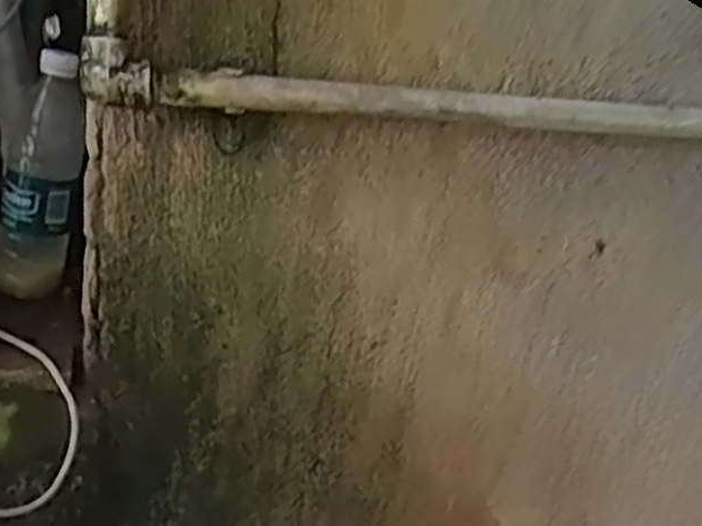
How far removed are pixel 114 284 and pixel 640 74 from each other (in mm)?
473

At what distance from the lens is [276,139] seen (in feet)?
2.106

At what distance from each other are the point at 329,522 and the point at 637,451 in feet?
1.048

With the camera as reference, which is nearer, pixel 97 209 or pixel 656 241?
pixel 97 209

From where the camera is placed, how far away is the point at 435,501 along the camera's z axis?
768 millimetres

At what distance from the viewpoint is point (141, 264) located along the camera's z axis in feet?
2.085

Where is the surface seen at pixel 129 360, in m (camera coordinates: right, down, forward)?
(-0.174, 0.077, 0.650)

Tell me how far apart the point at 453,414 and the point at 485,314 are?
0.095 metres

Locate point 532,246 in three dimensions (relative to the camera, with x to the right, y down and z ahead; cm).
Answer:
(16.0, -1.4, 73.6)

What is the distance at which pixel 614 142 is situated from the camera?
72.3 cm

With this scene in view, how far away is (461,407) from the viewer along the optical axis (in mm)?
753

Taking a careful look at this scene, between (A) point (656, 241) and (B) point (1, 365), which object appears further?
(A) point (656, 241)

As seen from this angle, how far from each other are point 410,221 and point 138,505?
0.325 metres

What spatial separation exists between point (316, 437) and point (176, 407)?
12.5 cm

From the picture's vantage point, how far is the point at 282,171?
649 millimetres

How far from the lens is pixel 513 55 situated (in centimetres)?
67.7

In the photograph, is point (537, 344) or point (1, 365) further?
point (537, 344)

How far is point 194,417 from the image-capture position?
26.77 inches

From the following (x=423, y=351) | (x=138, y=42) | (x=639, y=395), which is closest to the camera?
(x=138, y=42)

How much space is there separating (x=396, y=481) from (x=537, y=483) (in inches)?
5.65

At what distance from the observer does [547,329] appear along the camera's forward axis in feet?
2.503

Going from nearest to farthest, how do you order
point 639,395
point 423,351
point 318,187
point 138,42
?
point 138,42, point 318,187, point 423,351, point 639,395

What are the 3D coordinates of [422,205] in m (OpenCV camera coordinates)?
(0.059, -0.048, 0.690)
